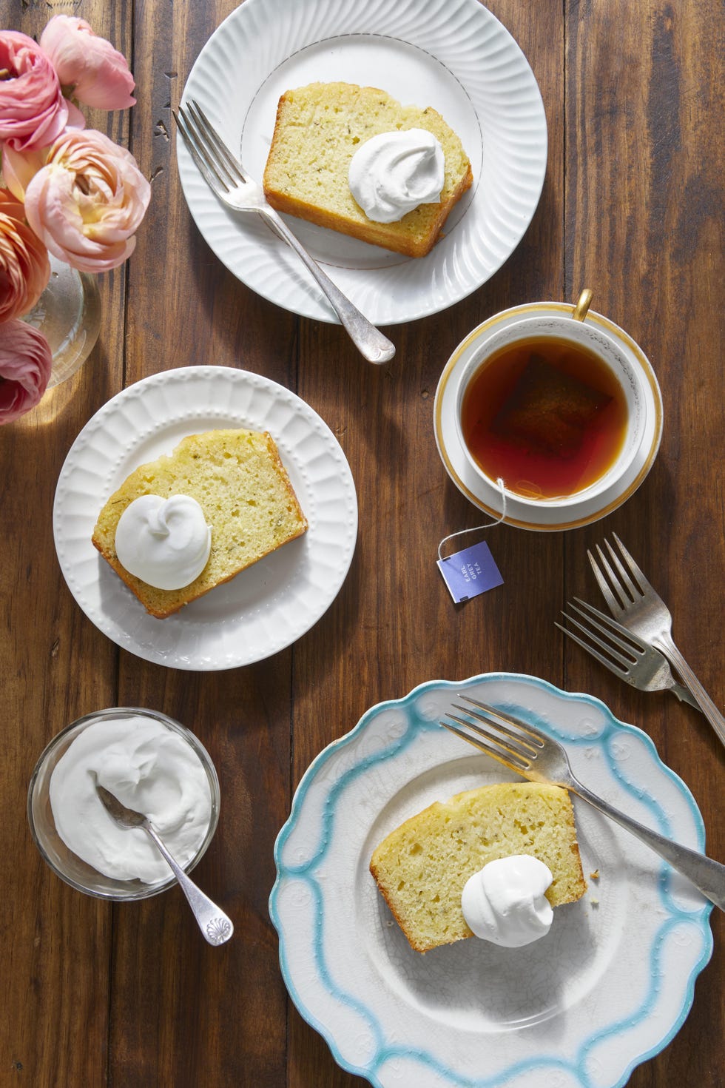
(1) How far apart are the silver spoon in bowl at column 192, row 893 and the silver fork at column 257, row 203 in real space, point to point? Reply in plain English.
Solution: It's about 365 mm.
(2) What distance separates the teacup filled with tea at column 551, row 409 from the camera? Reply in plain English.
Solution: Depth: 637 mm.
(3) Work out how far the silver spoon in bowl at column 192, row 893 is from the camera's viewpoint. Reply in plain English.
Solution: Estimated at 612 mm.
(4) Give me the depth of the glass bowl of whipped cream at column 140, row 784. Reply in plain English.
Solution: I'd estimate 625 mm.
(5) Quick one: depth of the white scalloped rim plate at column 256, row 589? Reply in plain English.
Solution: I'd estimate 657 mm.
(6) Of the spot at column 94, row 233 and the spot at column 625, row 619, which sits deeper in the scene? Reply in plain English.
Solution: I think the spot at column 625, row 619.
